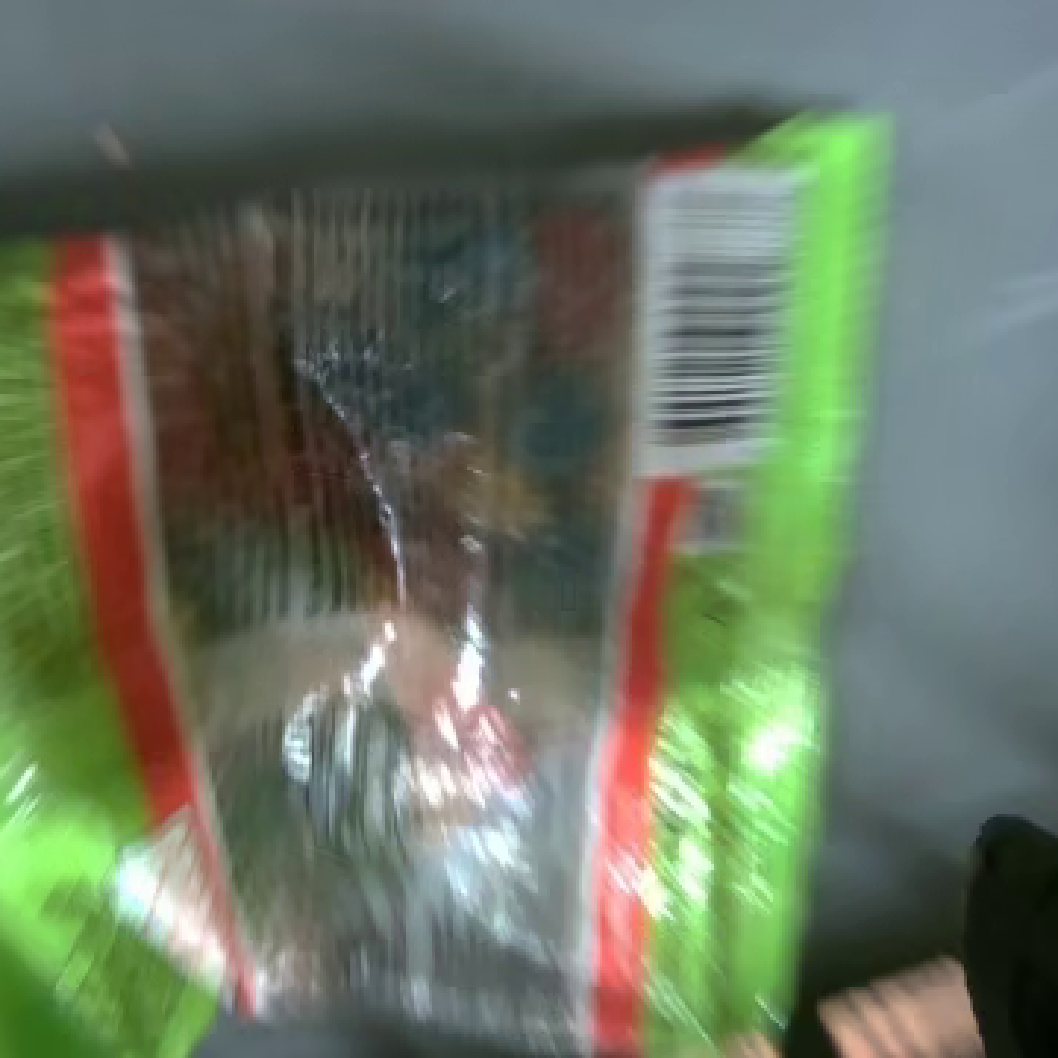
If you edit the photo so the barcode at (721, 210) and the packet at (289, 509) trade places, would the barcode then be on the left or right of the packet at (289, 509)?
left

If the packet at (289, 509) tows the barcode behind it, which way is the pair heading in the image, left or right?
left

In pixel coordinates where y counts downward from the top row, which of the barcode or the packet at (289, 509) has the smaller y value?
the barcode

